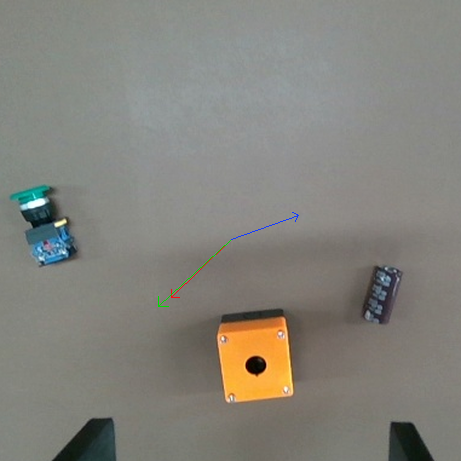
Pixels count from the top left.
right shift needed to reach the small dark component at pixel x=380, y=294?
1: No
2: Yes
2
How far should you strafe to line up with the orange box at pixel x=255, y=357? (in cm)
Left by 2.0 centimetres
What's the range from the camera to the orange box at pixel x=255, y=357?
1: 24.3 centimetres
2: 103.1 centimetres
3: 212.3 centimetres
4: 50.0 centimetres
4
